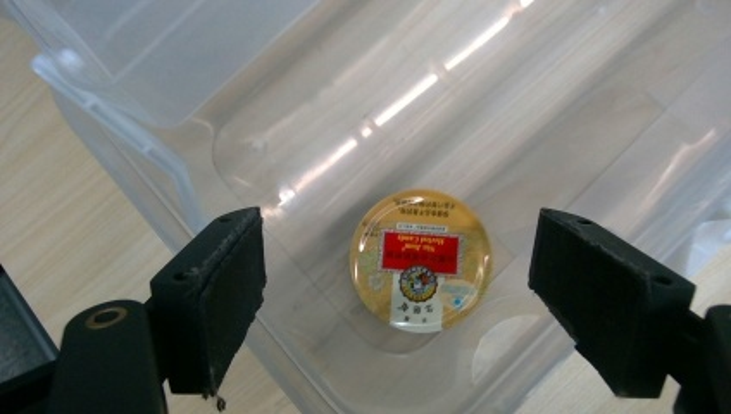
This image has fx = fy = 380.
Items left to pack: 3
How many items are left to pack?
There are 3 items left to pack.
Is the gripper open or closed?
The gripper is open.
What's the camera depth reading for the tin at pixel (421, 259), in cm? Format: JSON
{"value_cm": 18.3}
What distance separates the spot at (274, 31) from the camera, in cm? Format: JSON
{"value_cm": 23.5}
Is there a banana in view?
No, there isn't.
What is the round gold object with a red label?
A tin of herbal candy
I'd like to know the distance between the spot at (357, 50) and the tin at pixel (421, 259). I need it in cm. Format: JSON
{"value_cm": 13.4}
